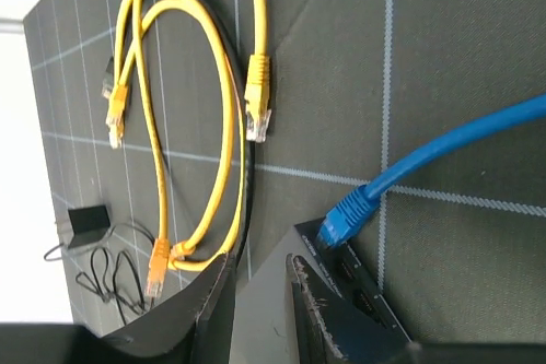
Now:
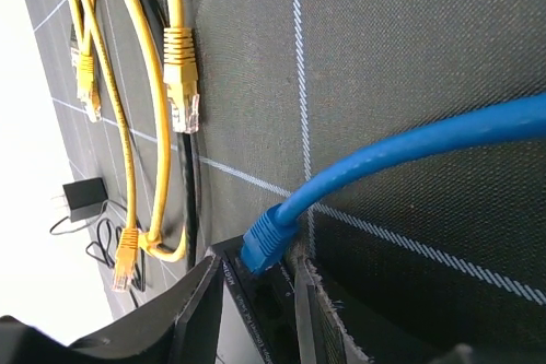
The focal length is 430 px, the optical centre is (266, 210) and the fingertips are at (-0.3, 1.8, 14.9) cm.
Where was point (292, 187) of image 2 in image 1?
[366, 176]
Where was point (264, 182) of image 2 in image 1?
[334, 176]
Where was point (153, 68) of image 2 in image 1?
[228, 89]
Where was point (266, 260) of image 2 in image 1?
[347, 233]
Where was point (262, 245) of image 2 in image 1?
[349, 217]
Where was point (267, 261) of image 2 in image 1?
[348, 231]
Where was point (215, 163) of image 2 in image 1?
[276, 168]
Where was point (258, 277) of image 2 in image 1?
[334, 250]
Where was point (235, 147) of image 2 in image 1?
[304, 151]
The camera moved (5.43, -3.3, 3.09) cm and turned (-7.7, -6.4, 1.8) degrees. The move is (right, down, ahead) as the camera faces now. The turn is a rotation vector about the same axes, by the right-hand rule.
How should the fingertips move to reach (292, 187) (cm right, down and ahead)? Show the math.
In image 1: (366, 176)
Lens distortion: small
Corrected for the turn = (366, 176) rotated by (7.7, 6.4, -1.8) degrees = (419, 111)
Shift in x = 419 - 292 = 127 px
Pixels from centre = 419 - 266 = 153 px
Depth = (focal length * move right - pixels from centre * move ahead) / shift = (430 * 5.43 - 153 * 3.09) / 127 = (2334.9 - 472.77) / 127 = 1862.13 / 127 = 14.7 cm
Right of the camera = (x - centre x) * depth / focal length = (292 - 266) * 14.7 / 430 = 0.9 cm
Down from the camera = (y - centre y) * depth / focal length = (187 - 210) * 14.7 / 430 = -0.8 cm
From the fingertips = (right, down, depth) - fingertips = (0.9, -0.8, 14.7) - (-0.3, 1.8, 14.9) = (1.2, -2.6, -0.2) cm
Between the fingers? no
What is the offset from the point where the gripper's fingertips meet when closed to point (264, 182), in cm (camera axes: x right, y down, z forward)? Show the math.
In image 1: (334, 176)
Lens distortion: small
Corrected for the turn = (334, 176) rotated by (7.7, 6.4, -1.8) degrees = (384, 112)
Shift in x = 384 - 264 = 120 px
Pixels from centre = 384 - 266 = 118 px
Depth = (focal length * move right - pixels from centre * move ahead) / shift = (430 * 5.43 - 118 * 3.09) / 120 = (2334.9 - 364.62) / 120 = 1970.28 / 120 = 16.4 cm
Right of the camera = (x - centre x) * depth / focal length = (264 - 266) * 16.4 / 430 = -0.1 cm
Down from the camera = (y - centre y) * depth / focal length = (182 - 210) * 16.4 / 430 = -1.1 cm
From the fingertips = (right, down, depth) - fingertips = (-0.1, -1.1, 16.4) - (-0.3, 1.8, 14.9) = (0.2, -2.9, 1.5) cm
Between the fingers? no
